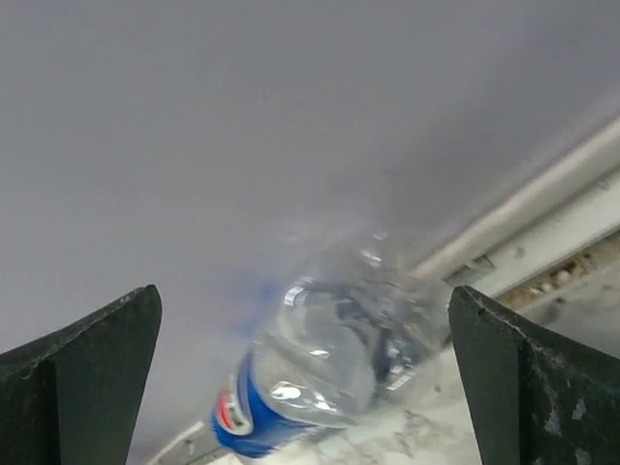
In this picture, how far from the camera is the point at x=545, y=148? Depth: 14.5 cm.
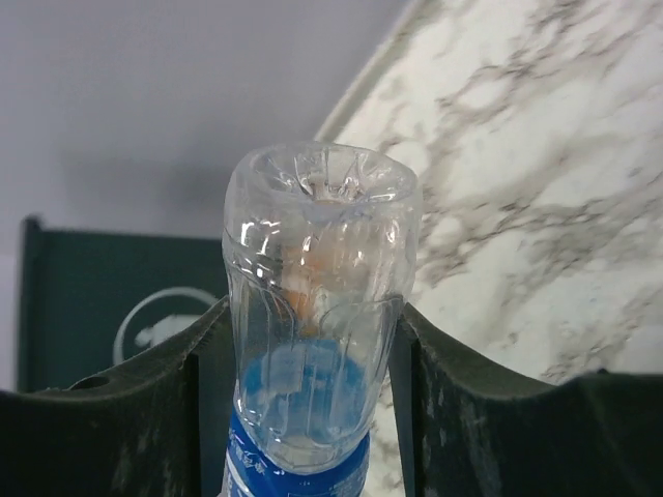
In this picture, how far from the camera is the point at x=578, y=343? Depth: 24.5 cm.
